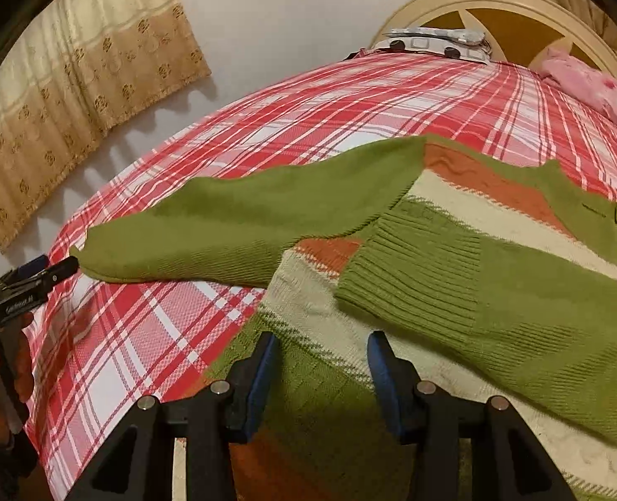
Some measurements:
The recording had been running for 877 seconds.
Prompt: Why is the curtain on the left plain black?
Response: It isn't; it's beige with a pattern.

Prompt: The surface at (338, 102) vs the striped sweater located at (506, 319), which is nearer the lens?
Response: striped sweater located at (506, 319)

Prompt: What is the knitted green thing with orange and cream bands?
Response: It is a sweater.

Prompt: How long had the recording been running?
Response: 877 seconds

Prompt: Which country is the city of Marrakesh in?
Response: Marrakesh is in Morocco.

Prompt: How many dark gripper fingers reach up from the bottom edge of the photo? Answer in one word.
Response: Two

